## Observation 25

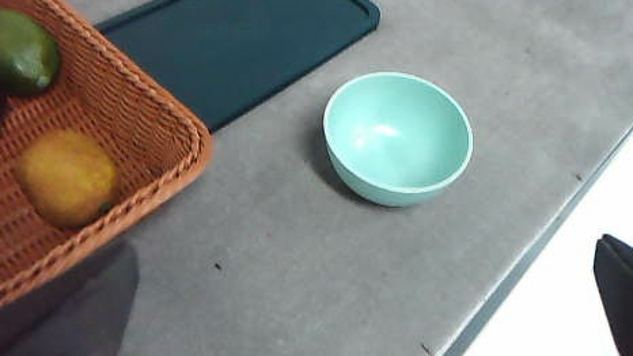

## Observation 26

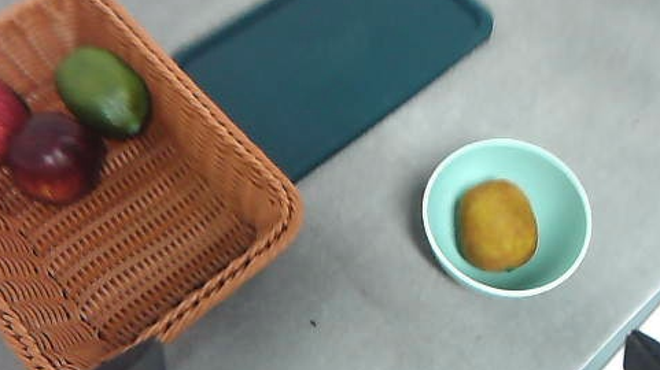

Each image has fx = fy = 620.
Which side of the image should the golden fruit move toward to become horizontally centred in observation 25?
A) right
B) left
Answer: A
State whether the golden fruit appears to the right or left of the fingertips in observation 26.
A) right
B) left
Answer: A
